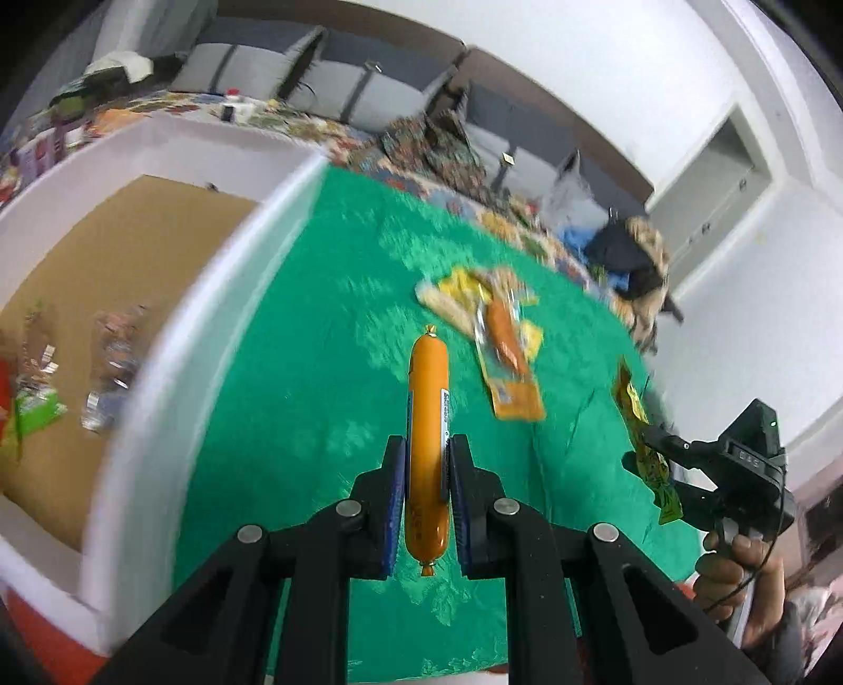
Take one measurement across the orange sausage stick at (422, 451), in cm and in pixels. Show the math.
True size ≈ 1.2 cm
Edges: (409, 451), (444, 451)
Apparent size = 444 - 409 = 35 px
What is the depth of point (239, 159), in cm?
32.1
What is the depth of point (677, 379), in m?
1.944
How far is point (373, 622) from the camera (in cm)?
17.3
